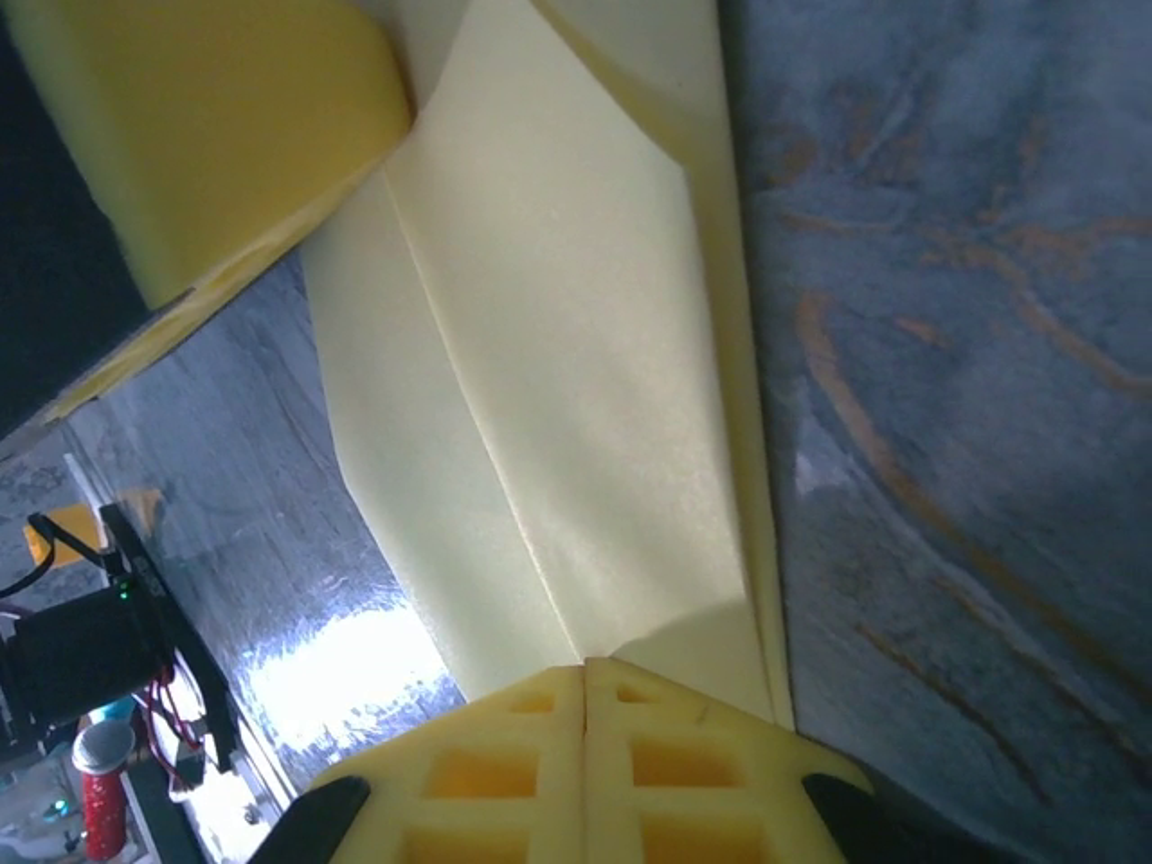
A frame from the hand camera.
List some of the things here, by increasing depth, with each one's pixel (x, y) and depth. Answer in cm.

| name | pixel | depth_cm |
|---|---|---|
| folded yellow paper | [533, 333] | 8.2 |
| red bottle | [101, 751] | 69.7 |

